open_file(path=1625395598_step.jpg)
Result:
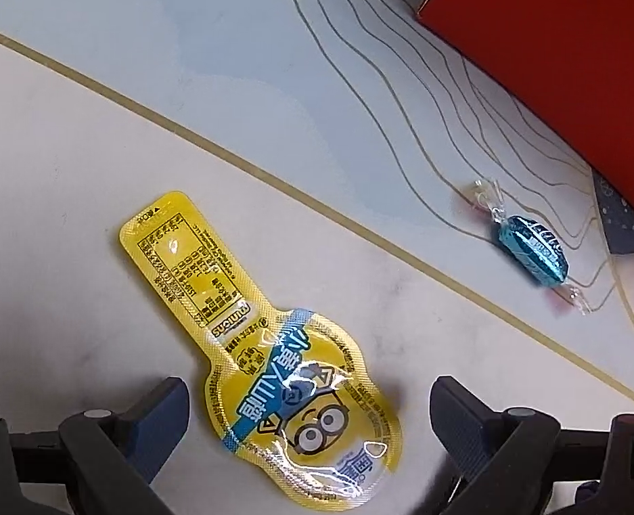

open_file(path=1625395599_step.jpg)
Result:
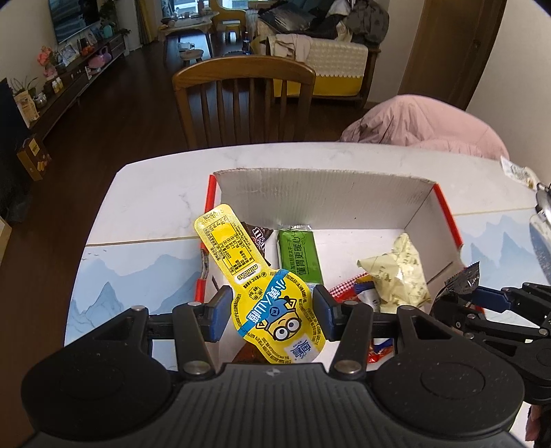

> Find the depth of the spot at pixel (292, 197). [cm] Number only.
30.9
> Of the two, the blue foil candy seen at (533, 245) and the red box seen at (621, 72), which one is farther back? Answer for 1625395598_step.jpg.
blue foil candy
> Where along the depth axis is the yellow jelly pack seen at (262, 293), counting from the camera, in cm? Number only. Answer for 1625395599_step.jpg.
15.1
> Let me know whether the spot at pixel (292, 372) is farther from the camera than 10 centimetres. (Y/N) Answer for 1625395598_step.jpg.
Y
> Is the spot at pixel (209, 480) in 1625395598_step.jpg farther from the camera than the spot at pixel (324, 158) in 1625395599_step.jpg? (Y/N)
N
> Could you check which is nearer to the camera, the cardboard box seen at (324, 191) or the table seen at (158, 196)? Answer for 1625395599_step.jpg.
cardboard box
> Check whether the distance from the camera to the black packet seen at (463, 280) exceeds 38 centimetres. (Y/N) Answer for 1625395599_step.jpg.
N
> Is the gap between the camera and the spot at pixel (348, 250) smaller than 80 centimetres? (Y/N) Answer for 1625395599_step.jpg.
Y
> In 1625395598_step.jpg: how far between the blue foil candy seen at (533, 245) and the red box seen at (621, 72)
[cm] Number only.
7.7
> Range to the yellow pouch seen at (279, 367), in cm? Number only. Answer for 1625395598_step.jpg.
16.0
